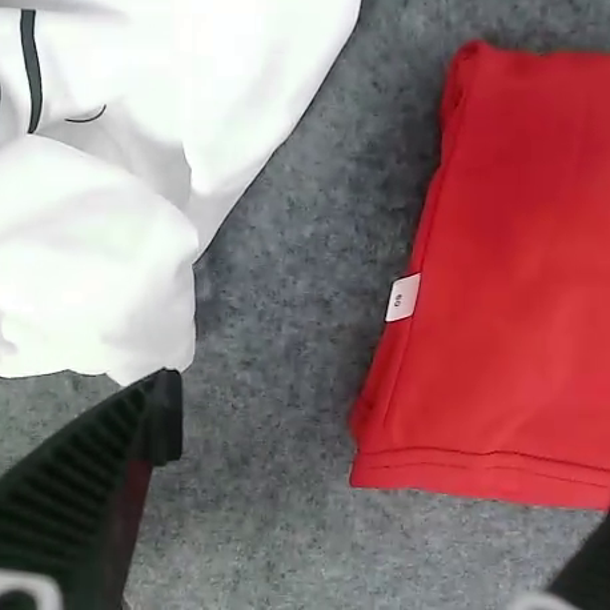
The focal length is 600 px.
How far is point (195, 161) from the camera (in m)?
0.20
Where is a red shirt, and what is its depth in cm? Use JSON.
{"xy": [533, 265], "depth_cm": 21.4}
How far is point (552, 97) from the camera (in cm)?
19.5
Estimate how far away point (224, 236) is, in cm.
22.6
